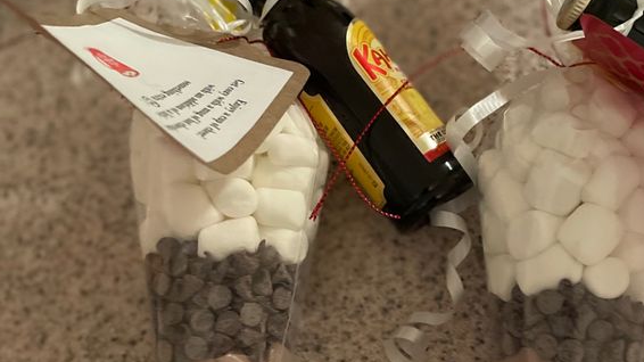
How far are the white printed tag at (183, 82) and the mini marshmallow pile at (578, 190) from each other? 11.4 cm.
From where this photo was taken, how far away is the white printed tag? 39.3 cm.
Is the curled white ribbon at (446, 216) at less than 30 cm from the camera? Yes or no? No.
